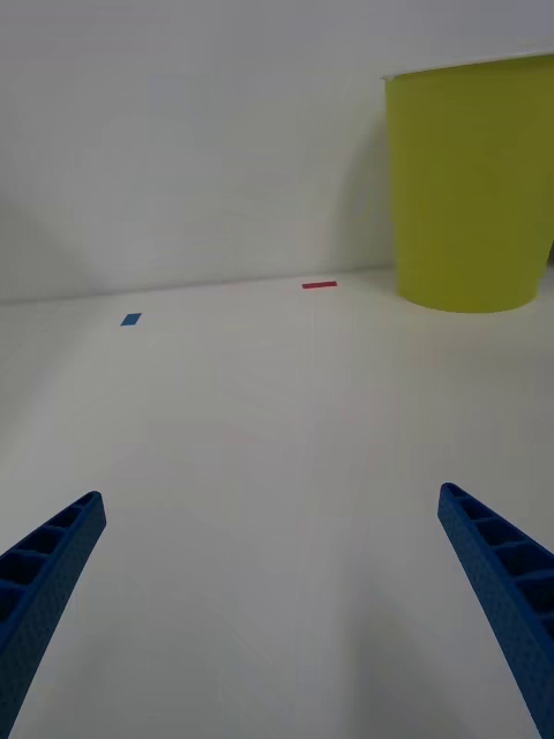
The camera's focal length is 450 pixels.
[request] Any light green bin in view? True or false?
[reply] true
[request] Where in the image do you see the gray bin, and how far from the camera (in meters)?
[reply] not in this picture
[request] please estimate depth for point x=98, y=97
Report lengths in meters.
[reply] 0.527 m
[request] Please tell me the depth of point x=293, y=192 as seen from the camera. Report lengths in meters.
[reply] 0.587 m
